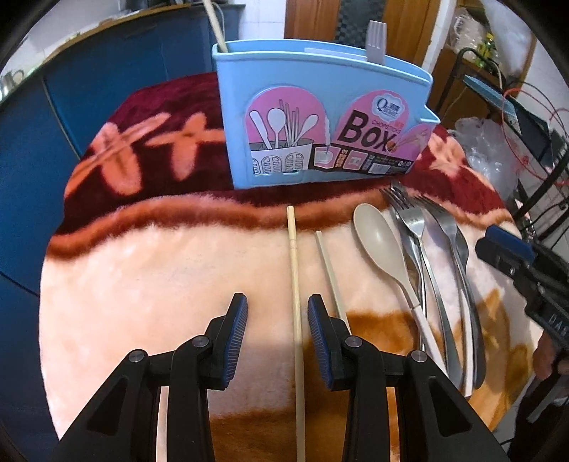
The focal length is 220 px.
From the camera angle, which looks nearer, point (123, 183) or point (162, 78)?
point (123, 183)

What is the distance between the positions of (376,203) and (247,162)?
105 millimetres

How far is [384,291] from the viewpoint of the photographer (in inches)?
5.14

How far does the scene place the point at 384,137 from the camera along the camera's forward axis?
0.466 feet

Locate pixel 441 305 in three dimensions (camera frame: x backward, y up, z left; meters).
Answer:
(-0.122, -0.045, -0.117)

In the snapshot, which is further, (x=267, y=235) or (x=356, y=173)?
(x=356, y=173)

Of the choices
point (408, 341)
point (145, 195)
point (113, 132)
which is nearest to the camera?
point (408, 341)

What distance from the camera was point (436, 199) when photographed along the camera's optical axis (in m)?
0.176

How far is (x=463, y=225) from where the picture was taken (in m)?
0.164

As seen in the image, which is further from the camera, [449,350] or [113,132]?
[113,132]

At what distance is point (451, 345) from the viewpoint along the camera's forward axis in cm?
10.8

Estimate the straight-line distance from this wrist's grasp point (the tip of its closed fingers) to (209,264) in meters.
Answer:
0.049

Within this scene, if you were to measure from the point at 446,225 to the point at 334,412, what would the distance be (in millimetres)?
162

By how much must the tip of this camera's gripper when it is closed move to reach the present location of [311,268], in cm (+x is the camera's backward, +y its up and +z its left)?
(-0.4, 1.9, -2.0)

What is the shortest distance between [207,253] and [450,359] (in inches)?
7.32

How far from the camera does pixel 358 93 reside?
0.349 feet

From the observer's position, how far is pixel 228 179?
0.172 meters

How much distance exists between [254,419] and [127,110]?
0.410 metres

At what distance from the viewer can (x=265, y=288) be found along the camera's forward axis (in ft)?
0.418

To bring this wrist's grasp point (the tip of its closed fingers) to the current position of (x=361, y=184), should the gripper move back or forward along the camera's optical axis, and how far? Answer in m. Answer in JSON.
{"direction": "forward", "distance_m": 0.045}

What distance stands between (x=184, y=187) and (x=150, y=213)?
35mm

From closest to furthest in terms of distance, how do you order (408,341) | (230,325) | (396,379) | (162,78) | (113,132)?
(396,379)
(230,325)
(408,341)
(113,132)
(162,78)

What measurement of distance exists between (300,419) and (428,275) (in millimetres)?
131

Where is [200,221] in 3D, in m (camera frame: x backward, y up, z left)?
(-0.146, 0.015, 0.056)

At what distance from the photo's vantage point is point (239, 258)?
135mm

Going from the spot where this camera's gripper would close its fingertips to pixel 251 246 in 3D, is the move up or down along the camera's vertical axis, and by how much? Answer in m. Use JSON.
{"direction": "up", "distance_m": 0.033}

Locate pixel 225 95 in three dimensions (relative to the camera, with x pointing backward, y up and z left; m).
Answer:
(-0.102, 0.085, 0.031)
